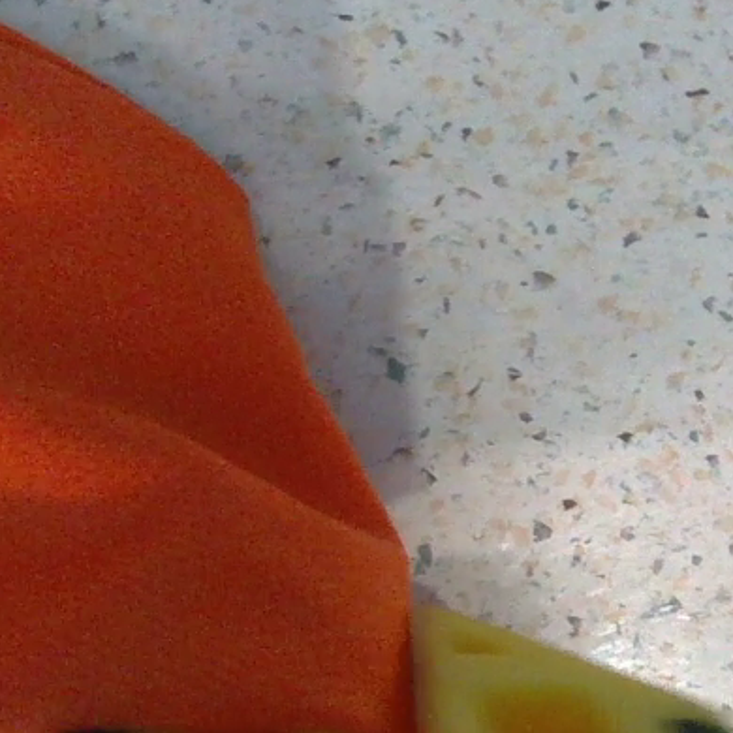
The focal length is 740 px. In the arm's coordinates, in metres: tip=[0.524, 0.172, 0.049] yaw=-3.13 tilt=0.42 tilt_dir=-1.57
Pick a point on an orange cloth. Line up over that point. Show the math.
Orange cloth: at (77, 500)
Spot straight below the gripper: (389, 645)
Error right in the image ≈ -0.032 m
Error up in the image ≈ 0.022 m
Image right, in the arm's axes = (cos(yaw), sin(yaw)) = (cos(-3.13), sin(-3.13)) = (-1.000, -0.012)
Image up, in the arm's axes = (-sin(yaw), cos(yaw)) = (0.012, -1.000)
Move = error right · image right + error up · image up = -0.032 · (-1.000, -0.012) + 0.022 · (0.012, -1.000) = (0.032, -0.022) m
Goal = tip + move = (0.524, 0.172) + (0.032, -0.022) = (0.556, 0.150) m
Length of the move = √(0.032² + (-0.022)²) = 0.039 m
Lined up before the move (within 0.02 m)? 0.039 ≥ 0.02, so no
